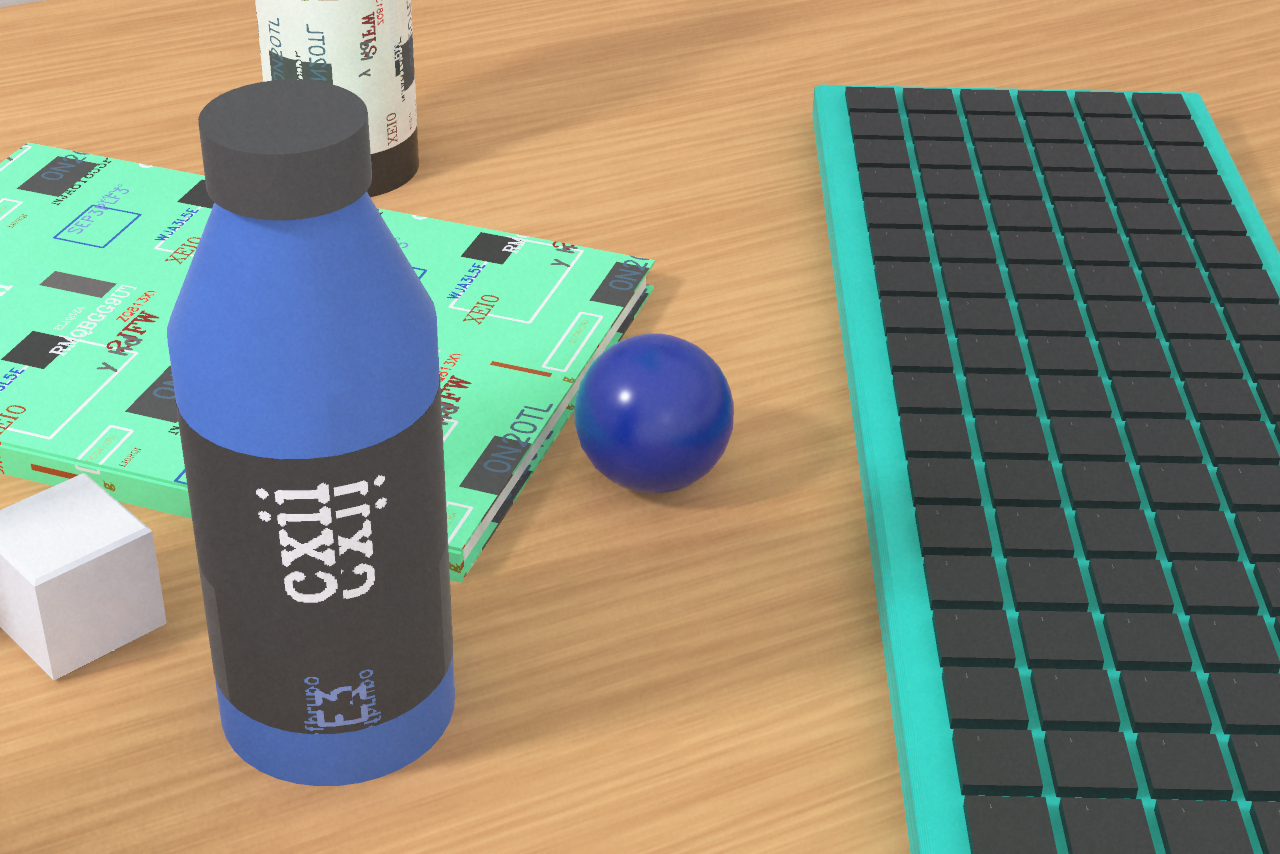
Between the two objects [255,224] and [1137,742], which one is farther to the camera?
[1137,742]

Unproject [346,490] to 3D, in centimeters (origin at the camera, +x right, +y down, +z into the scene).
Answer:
(-5.5, 1.2, 37.5)

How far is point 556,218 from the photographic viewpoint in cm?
61.8

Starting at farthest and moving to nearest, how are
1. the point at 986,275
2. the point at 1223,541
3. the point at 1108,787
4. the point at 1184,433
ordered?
the point at 986,275
the point at 1184,433
the point at 1223,541
the point at 1108,787

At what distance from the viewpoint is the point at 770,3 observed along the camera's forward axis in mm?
757

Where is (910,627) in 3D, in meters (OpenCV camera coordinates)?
(0.060, 0.044, 0.441)

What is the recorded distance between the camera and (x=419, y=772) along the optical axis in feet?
1.381

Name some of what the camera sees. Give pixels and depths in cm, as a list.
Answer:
- keyboard [1064,462]: 48.8 cm
- ball [654,413]: 47.7 cm

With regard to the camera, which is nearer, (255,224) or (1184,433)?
(255,224)

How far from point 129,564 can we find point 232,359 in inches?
3.90

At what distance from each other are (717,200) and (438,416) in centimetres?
25.6

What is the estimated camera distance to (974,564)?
45.5 centimetres

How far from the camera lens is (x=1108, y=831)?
388 millimetres

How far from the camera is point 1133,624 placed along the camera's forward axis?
43.8 cm

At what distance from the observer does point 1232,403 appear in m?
0.510

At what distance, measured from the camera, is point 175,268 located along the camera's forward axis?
1.870 feet

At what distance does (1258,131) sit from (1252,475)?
0.752ft

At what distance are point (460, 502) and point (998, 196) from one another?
211 mm
